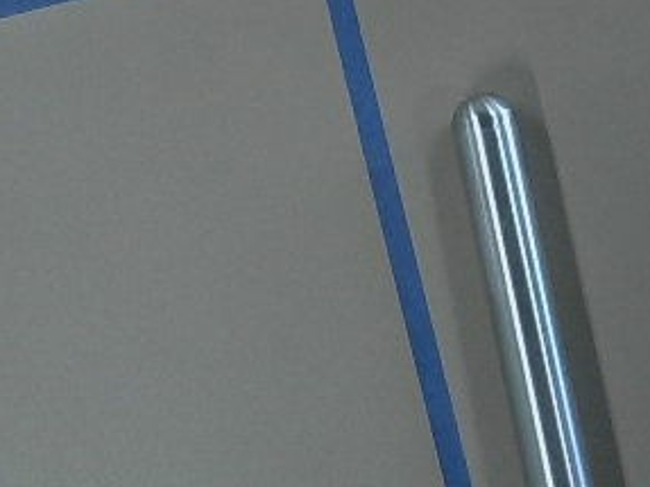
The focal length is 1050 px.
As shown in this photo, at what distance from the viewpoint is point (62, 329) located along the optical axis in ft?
1.365

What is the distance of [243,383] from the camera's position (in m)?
0.411

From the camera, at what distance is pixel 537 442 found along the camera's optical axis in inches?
15.19

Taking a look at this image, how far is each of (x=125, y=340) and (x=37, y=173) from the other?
7.2cm

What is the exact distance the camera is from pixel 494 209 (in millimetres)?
380

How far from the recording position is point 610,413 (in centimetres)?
39.8

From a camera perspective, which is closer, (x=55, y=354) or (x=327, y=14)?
(x=327, y=14)

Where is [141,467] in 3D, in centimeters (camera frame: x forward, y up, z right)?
(41.9, -8.5, -6.9)

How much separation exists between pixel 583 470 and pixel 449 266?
87 mm

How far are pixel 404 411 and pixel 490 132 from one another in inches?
4.38

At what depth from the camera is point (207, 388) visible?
41.3cm

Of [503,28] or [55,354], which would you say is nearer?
[503,28]

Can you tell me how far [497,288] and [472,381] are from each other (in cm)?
4.1

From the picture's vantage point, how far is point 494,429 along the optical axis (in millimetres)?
404

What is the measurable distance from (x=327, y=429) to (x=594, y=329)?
0.353 ft

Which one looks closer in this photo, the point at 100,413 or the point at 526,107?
the point at 526,107

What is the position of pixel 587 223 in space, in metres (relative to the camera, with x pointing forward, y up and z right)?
(0.391, 0.007, 0.098)

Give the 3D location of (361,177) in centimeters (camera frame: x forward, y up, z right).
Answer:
(39.8, 2.5, 1.4)

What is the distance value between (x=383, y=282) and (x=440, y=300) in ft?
0.074

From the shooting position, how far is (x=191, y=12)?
1.303ft

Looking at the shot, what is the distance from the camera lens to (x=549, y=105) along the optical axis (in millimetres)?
388
